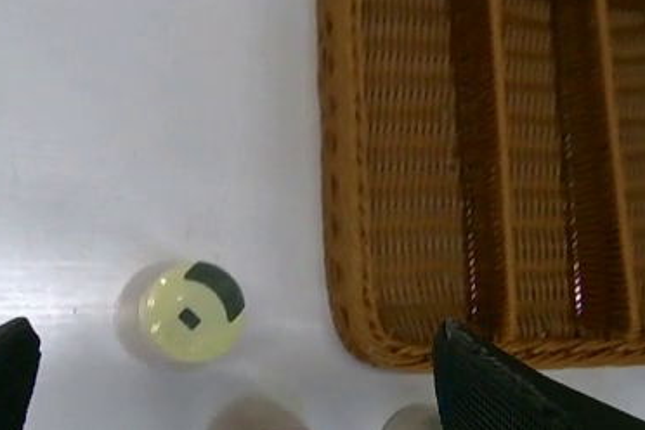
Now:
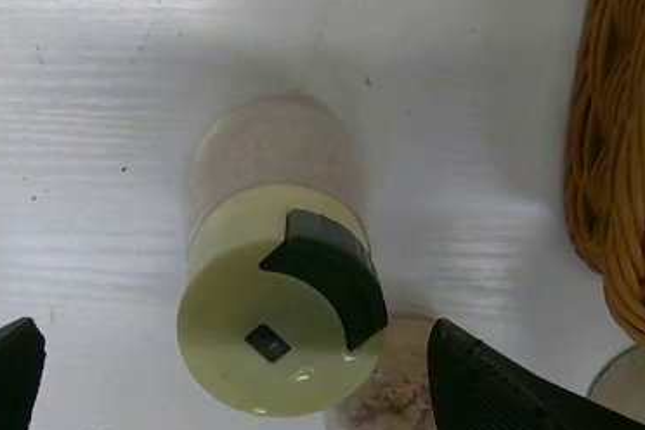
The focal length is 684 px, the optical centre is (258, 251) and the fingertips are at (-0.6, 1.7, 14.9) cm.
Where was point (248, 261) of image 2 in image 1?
[178, 275]
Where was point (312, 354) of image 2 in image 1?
[211, 323]
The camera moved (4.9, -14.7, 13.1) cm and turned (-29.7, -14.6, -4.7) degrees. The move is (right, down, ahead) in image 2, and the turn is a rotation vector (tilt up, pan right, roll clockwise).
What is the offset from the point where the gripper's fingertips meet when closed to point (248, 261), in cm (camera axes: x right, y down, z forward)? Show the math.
Same point in image 1: (178, 275)
Lens distortion: small
Corrected for the turn = (178, 275) rotated by (29.7, 14.6, 4.7) degrees = (373, -110)
Parallax in y = -110 − 261 = -371 px
Pixels from centre = -110 − 251 = -361 px
Depth = (focal length × move down − pixels from centre × move ahead) ÷ parallax = (684 × (-14.7) − (-361) × 13.1) ÷ (-371) = (-10054.8 − (-4729.1)) ÷ (-371) = -5325.7 ÷ (-371) = 14.4 cm
Right of the camera = (x − centre x) × depth ÷ focal length = (248 − 258) × 14.4 ÷ 684 = -0.2 cm
Down from the camera = (y − centre y) × depth ÷ focal length = (261 − 251) × 14.4 ÷ 684 = 0.2 cm
Offset = (right, down, depth) − fingertips = (-0.2, 0.2, 14.4) − (-0.6, 1.7, 14.9) = (0.4, -1.5, -0.5) cm
Between the fingers? maybe
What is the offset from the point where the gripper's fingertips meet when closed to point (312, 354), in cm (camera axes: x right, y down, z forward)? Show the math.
Same point in image 1: (211, 323)
Lens distortion: small
Corrected for the turn = (211, 323) rotated by (29.7, 14.6, 4.7) degrees = (404, -50)
Parallax in y = -50 − 354 = -404 px
Pixels from centre = -50 − 251 = -301 px
Depth = (focal length × move down − pixels from centre × move ahead) ÷ parallax = (684 × (-14.7) − (-301) × 13.1) ÷ (-404) = (-10054.8 − (-3943.1)) ÷ (-404) = -6111.7 ÷ (-404) = 15.1 cm
Right of the camera = (x − centre x) × depth ÷ focal length = (312 − 258) × 15.1 ÷ 684 = 1.2 cm
Down from the camera = (y − centre y) × depth ÷ focal length = (354 − 251) × 15.1 ÷ 684 = 2.3 cm
Offset = (right, down, depth) − fingertips = (1.2, 2.3, 15.1) − (-0.6, 1.7, 14.9) = (1.8, 0.6, 0.2) cm
Between the fingers? yes
